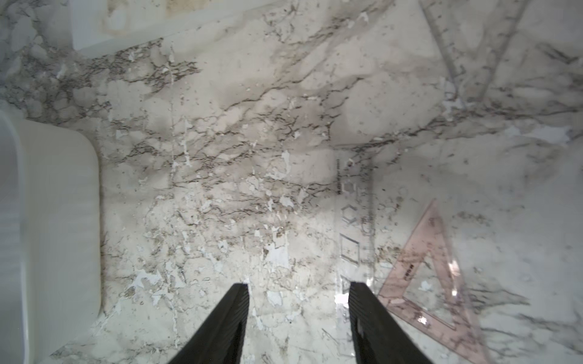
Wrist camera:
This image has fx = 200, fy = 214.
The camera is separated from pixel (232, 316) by 7.5 centimetres.
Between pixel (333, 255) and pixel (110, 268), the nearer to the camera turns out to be pixel (333, 255).
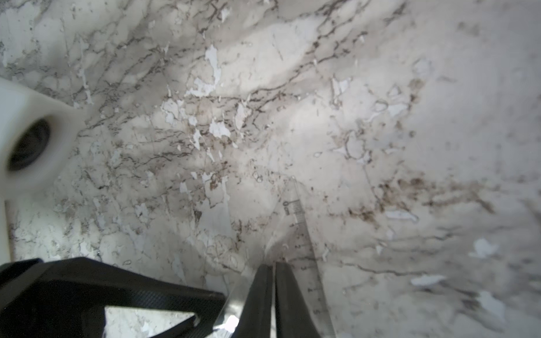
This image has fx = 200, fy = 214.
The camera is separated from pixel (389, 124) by 7.9 centimetres.
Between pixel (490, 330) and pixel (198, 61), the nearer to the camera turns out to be pixel (490, 330).
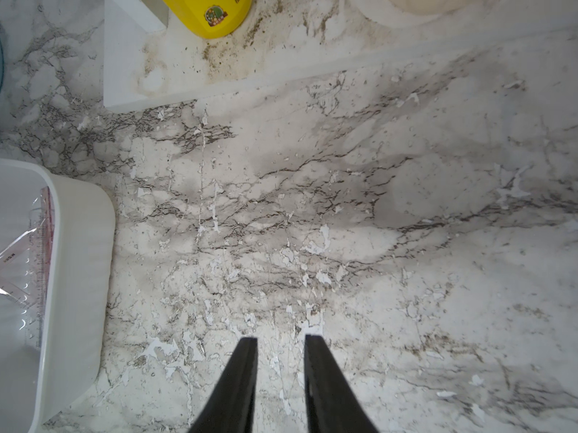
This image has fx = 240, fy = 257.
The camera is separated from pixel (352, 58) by 18.9 centimetres.
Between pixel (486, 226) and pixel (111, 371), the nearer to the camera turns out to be pixel (486, 226).
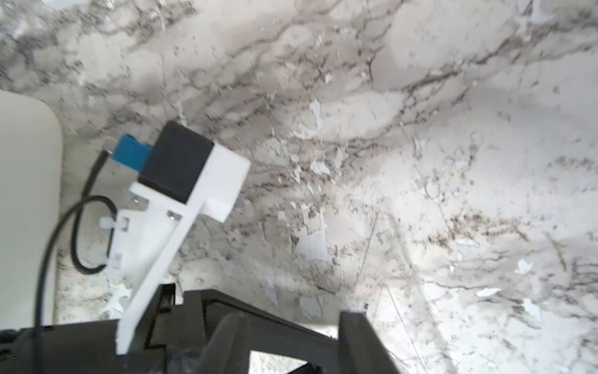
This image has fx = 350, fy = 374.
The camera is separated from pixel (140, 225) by 15.4 centimetres.
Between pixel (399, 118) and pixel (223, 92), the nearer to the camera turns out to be pixel (399, 118).
